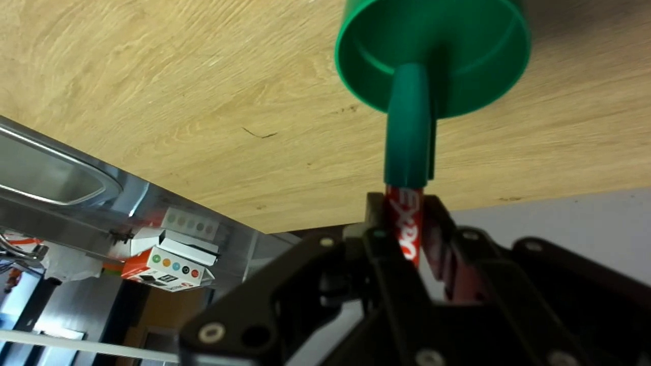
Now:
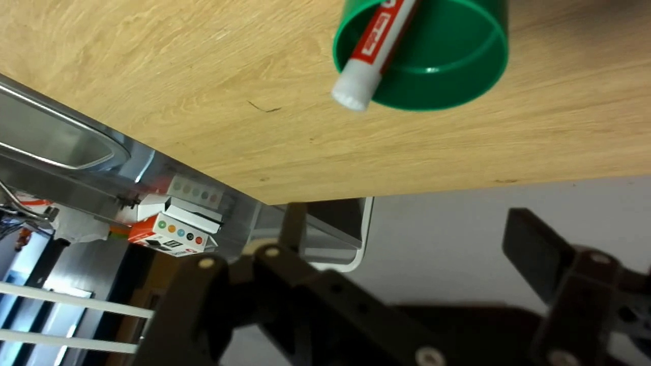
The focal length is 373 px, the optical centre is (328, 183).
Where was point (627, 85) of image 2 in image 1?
[631, 95]
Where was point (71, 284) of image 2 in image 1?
[63, 325]
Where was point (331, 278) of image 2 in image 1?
on the gripper
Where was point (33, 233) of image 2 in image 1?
[24, 273]
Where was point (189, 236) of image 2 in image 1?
[185, 269]
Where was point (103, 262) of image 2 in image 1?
[96, 300]
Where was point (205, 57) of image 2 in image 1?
[198, 84]
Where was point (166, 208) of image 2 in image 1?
[160, 242]
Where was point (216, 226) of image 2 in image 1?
[213, 258]
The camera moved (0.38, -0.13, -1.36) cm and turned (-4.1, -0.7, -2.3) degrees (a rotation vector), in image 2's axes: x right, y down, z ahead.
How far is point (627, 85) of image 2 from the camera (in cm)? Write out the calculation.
Match in image 1: (631, 95)
Lens distortion: small
With the camera's turn undone = (631, 95) rotated by (4.1, 0.7, 2.3) degrees = (648, 78)
Parallax in x = 648 - 627 = 21 px
Pixels from centre = 648 - 328 = 320 px
Depth = (focal length · move right - pixels from centre · move ahead) / parallax = (373 · 0.38 - 320 · (-1.36)) / 21 = (141.74 - (-435.2)) / 21 = 576.94 / 21 = 27.5 cm
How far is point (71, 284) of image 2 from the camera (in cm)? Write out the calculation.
Match in image 1: (63, 325)
Lens distortion: small
With the camera's turn undone = (63, 325) rotated by (4.1, 0.7, 2.3) degrees = (71, 284)
Parallax in x = 71 - 71 = 0 px, too small to triangulate
Depth by eye ≈ 224.6 cm
